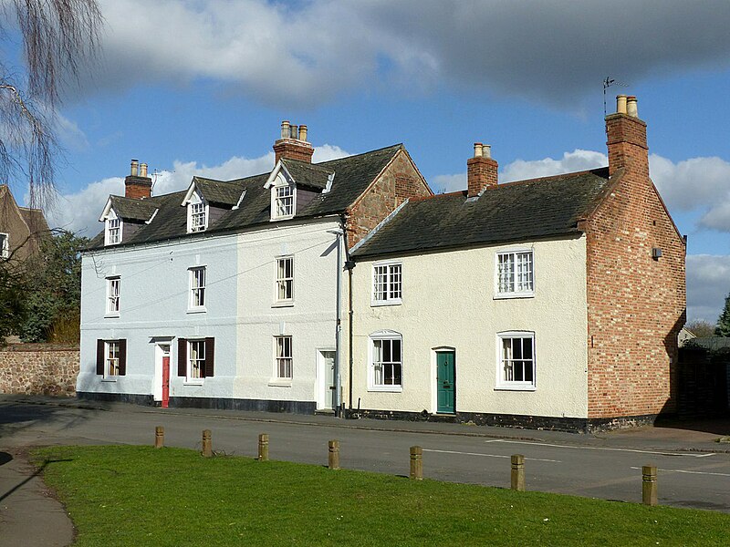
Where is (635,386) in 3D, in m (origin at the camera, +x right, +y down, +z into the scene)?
(8.24, 3.43, 26.70)

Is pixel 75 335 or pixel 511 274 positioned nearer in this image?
pixel 511 274

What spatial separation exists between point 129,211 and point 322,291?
13958 mm

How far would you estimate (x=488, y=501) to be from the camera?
39.5 feet

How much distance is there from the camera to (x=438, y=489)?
43.5ft

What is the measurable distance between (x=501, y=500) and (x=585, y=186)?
56.5 ft

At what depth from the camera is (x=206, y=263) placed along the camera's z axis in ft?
119

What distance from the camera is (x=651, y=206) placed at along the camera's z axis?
92.7ft

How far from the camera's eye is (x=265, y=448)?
17.1 m

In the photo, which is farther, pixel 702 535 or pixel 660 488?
pixel 660 488

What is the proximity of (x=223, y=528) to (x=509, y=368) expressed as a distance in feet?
56.1

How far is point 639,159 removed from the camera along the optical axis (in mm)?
27859

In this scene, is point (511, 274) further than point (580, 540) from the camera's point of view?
Yes

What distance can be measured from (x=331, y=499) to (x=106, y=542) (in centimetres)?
350

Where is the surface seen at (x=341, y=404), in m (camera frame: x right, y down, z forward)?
(-0.82, 4.60, 30.83)

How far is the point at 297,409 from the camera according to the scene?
105 ft

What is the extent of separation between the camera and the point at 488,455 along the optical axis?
18.9m

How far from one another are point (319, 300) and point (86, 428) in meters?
9.40

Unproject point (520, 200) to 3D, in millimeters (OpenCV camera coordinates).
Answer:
(5074, -2396, 28594)

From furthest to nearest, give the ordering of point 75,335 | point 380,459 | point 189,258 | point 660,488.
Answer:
1. point 75,335
2. point 189,258
3. point 380,459
4. point 660,488

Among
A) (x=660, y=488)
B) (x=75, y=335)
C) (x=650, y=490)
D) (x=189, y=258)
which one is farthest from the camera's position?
(x=75, y=335)

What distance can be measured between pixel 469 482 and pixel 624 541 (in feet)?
16.8

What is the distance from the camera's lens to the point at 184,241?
3734cm
